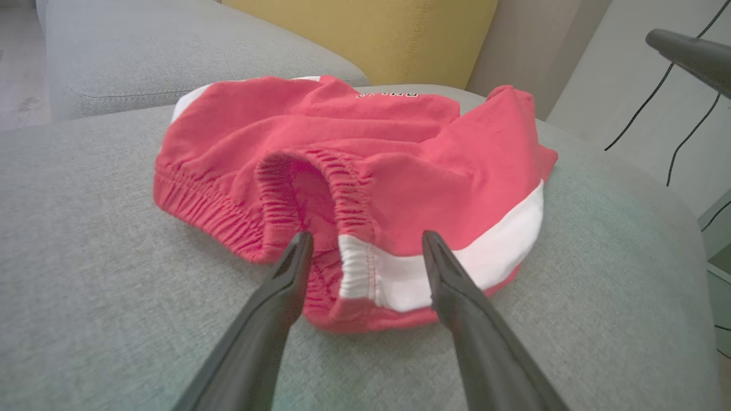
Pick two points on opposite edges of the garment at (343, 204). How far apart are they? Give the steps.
Actual size ≈ 20.0 cm
Opposite edges: (154, 194), (542, 215)
Apparent size = √((542 − 154)² + (215 − 194)²) = 389 px
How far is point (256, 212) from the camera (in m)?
0.120
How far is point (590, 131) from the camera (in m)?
0.862
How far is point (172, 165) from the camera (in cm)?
11.8
